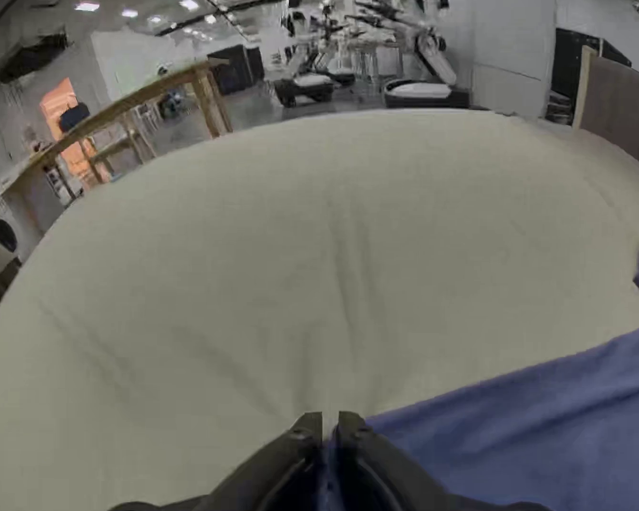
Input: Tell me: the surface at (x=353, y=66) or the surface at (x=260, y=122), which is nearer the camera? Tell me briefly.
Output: Pretty sure it's the surface at (x=260, y=122).
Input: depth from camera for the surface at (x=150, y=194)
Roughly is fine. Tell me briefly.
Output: Roughly 53 centimetres.
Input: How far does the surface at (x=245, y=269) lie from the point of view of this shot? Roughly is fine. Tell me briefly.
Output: 28 centimetres.
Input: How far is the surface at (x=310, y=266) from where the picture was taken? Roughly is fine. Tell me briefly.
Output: About 27 centimetres.
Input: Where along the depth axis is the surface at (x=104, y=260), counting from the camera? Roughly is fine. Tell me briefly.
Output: About 36 centimetres from the camera.
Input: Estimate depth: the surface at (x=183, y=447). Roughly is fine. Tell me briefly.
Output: Roughly 15 centimetres from the viewpoint.
